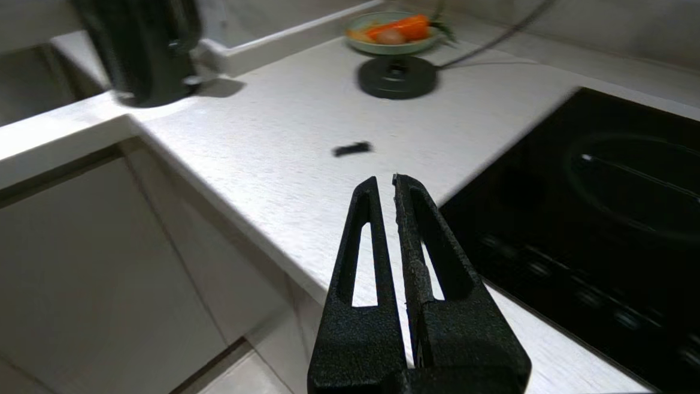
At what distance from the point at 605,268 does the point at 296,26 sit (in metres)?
0.663

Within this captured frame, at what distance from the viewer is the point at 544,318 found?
1.007 feet

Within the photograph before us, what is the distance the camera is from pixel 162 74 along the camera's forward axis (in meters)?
0.588

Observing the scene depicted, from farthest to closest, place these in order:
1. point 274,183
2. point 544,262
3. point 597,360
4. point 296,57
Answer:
point 296,57 > point 274,183 > point 544,262 > point 597,360

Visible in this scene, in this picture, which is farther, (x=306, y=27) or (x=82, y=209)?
(x=306, y=27)

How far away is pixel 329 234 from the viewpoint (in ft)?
1.292

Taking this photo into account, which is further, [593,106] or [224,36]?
[224,36]

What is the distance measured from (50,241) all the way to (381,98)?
1.822 feet

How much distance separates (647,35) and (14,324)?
110.4 centimetres

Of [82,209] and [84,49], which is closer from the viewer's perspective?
[82,209]

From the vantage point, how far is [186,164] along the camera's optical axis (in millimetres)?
495

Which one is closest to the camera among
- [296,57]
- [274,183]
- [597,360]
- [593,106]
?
[597,360]

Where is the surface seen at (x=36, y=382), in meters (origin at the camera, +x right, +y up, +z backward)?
(-0.571, -0.339, -0.715)

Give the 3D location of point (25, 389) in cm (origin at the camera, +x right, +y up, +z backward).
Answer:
(-59.0, -34.9, -71.3)

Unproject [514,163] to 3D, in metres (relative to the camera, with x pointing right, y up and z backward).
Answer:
(0.194, 0.039, -0.448)

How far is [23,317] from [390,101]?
67.1cm

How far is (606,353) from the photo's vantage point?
0.916 feet

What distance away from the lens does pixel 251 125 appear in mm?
555

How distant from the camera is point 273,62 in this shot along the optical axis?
715 mm

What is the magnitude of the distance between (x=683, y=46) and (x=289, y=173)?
0.637 meters

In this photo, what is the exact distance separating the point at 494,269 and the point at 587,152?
0.756 ft

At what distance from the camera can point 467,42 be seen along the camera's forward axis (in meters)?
0.717

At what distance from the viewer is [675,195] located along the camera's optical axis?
1.298 ft
